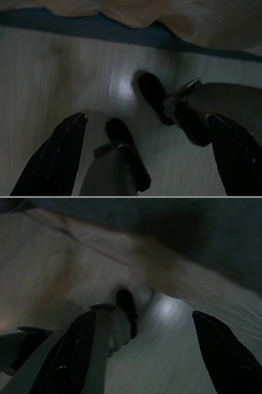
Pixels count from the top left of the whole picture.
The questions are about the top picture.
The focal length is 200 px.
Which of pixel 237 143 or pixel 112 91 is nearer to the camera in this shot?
pixel 237 143

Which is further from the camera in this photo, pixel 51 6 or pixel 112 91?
pixel 112 91

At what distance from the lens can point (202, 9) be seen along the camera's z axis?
270 mm

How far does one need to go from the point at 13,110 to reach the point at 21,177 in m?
0.607

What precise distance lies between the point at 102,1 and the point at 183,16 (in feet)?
0.400

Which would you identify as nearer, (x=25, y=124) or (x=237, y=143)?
(x=237, y=143)

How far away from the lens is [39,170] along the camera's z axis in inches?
2.72

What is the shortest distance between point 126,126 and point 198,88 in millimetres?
359

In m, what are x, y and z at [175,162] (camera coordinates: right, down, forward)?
(0.146, 0.212, 0.659)

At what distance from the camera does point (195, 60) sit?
618 mm

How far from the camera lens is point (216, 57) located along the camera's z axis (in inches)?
24.73

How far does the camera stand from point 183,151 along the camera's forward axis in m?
0.655

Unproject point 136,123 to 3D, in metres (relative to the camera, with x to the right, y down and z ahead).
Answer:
(0.017, 0.083, 0.644)

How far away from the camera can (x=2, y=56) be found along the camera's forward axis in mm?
555

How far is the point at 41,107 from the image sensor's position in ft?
1.981

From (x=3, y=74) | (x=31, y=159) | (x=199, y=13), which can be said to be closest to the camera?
(x=31, y=159)

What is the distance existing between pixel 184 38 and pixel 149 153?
1.313 ft

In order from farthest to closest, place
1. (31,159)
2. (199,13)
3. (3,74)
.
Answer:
(3,74), (199,13), (31,159)

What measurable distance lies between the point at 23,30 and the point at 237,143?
2.016ft

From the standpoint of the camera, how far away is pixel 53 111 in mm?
612

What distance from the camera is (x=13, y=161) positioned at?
0.606m

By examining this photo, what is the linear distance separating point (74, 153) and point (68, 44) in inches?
21.45

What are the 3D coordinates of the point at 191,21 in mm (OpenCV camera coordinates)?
(94, -119, 311)
